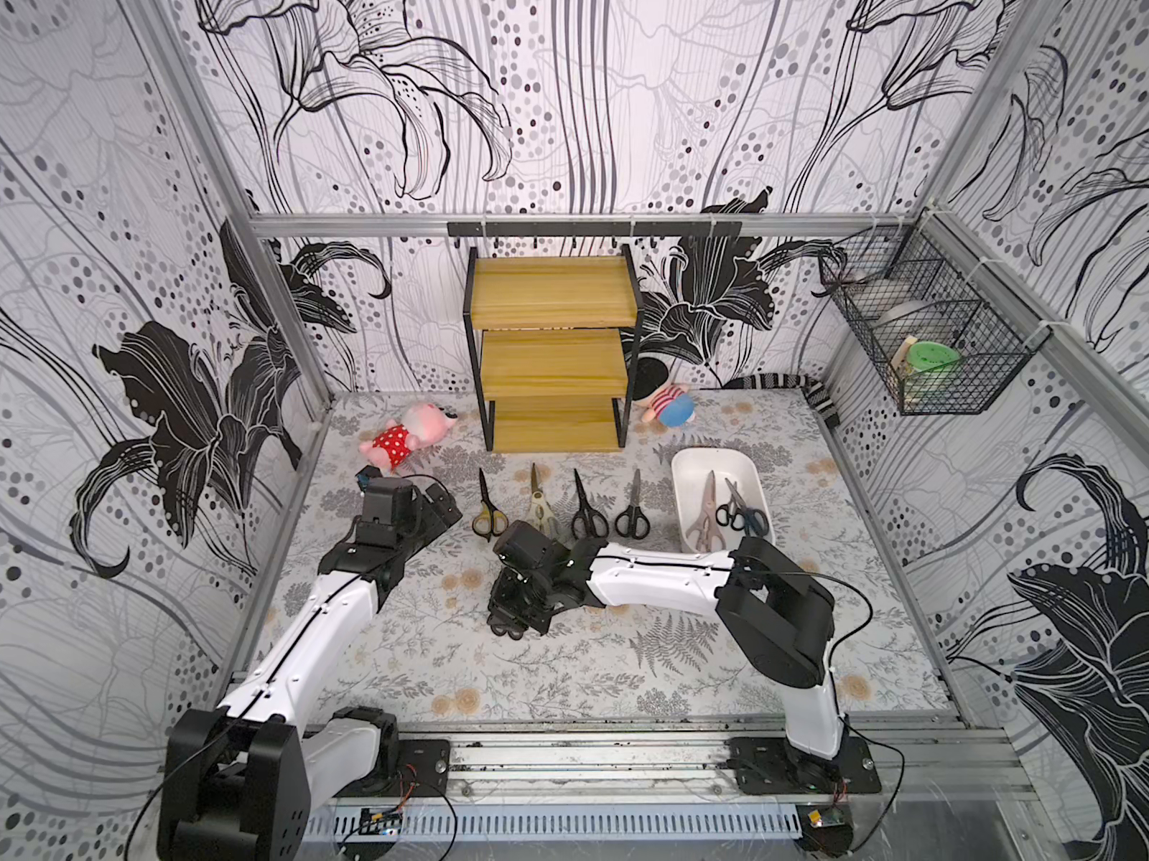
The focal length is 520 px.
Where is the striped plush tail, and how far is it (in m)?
(814, 389), 1.234 m
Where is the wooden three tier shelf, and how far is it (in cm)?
(552, 336), 113.4 cm
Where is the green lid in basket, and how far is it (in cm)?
(923, 356), 81.0 cm
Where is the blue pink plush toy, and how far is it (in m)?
(673, 407), 1.138 m
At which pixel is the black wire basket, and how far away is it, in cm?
(943, 333), 91.2 cm
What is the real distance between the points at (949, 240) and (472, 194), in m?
0.79
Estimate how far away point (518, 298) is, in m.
0.93
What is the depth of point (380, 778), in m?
0.68
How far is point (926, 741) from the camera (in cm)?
78.1
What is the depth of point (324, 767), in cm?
52.5
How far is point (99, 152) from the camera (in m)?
0.64
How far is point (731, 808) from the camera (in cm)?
72.0
